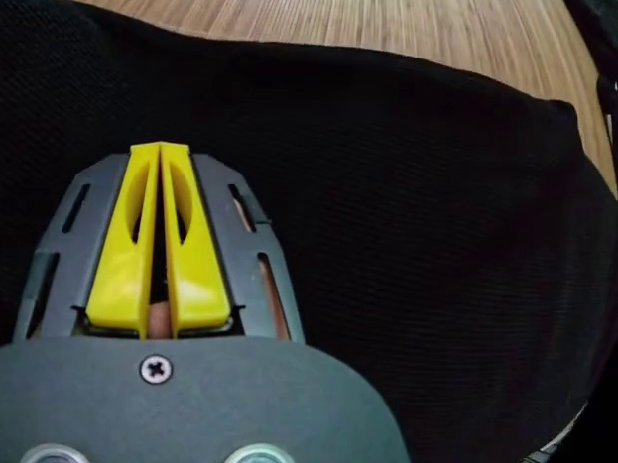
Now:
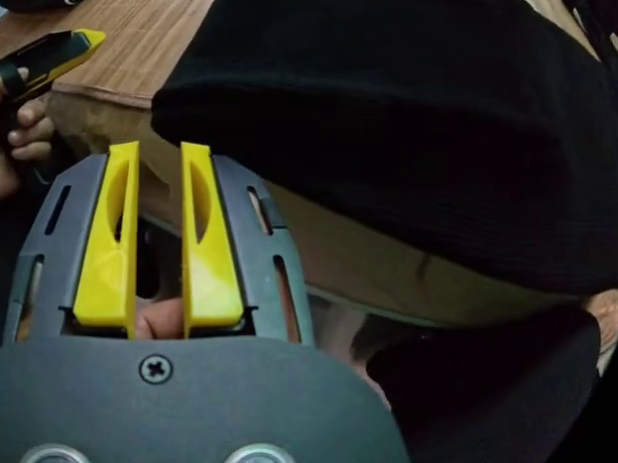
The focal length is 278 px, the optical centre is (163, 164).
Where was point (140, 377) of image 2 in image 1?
on the gripper
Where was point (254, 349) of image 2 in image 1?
on the gripper
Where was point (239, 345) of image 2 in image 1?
on the gripper
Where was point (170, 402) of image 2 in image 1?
on the gripper
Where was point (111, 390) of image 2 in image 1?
on the gripper
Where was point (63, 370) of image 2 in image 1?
on the gripper
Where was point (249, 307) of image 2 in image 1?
on the gripper
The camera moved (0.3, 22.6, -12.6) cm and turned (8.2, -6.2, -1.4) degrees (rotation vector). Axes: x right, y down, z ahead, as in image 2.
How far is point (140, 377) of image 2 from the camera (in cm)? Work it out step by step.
In image 1: it moves with the camera, so can't triangulate
Estimated depth ≈ 4.4 cm
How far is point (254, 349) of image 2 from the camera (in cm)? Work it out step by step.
In image 1: it moves with the camera, so can't triangulate
Estimated depth ≈ 4.8 cm
